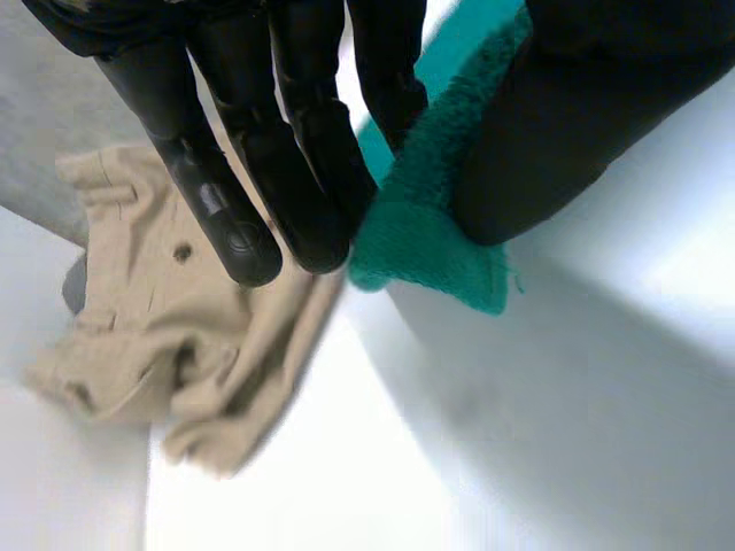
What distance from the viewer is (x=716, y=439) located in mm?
136

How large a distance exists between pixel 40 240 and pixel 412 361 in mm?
576

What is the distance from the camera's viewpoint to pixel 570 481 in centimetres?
15.7

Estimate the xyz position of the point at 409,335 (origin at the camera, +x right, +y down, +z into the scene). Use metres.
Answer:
(0.022, 0.031, 0.247)

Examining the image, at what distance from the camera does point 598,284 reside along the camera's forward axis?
0.187 m

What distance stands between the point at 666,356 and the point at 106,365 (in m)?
0.353

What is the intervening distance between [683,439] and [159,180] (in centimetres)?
41.1

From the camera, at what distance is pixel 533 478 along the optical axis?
16.5cm

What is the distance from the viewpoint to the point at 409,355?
23.9 cm

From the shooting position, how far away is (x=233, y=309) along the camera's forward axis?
11.49 inches

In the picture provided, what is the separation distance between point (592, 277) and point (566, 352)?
3.5 cm

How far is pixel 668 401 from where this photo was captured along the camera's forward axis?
0.490ft

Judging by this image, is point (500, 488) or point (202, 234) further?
point (202, 234)

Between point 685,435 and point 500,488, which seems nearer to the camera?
point 685,435

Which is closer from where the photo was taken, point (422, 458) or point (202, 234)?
point (422, 458)

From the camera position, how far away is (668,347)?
158 millimetres

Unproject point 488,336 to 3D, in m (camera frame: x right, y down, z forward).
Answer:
(0.056, 0.027, 0.211)
